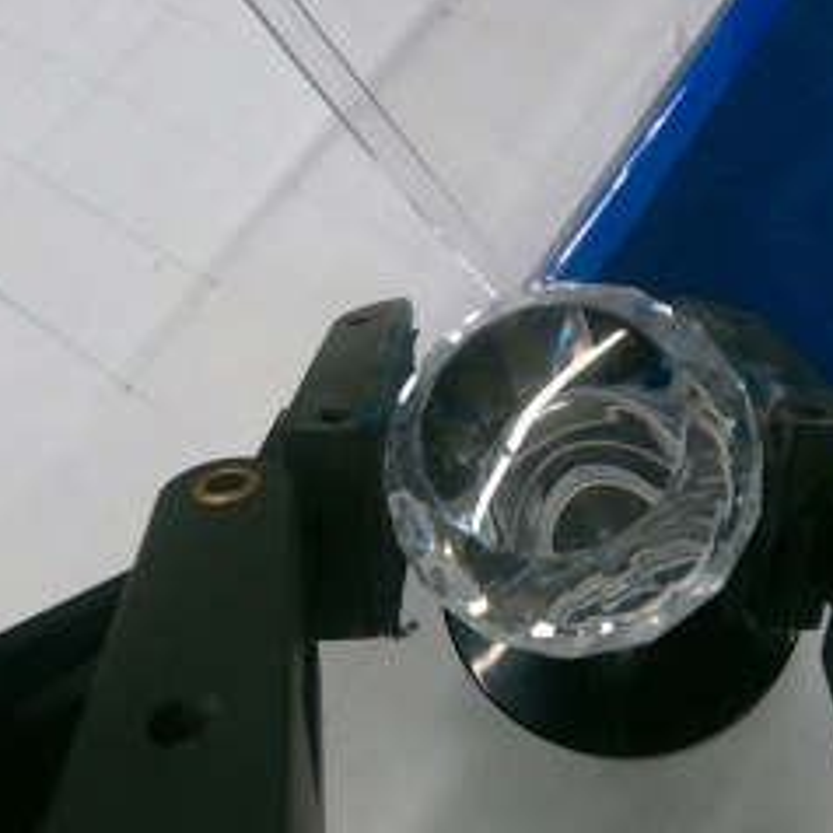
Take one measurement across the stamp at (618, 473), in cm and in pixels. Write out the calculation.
Actual size ≈ 4.1 cm
Opposite edges: (389, 461), (763, 482)
Apparent size = √((763 - 389)² + (482 - 461)²) = 375 px
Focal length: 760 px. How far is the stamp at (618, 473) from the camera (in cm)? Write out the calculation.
Distance from the camera = focal length × actual size / apparent size = 760 × 4.1 / 375 = 8.3 cm
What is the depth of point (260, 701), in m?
0.05
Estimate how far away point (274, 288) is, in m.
0.17
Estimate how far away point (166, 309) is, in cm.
17.4
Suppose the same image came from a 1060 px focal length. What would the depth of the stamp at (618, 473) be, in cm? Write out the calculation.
Distance from the camera = focal length × actual size / apparent size = 1060 × 4.1 / 375 = 11.6 cm
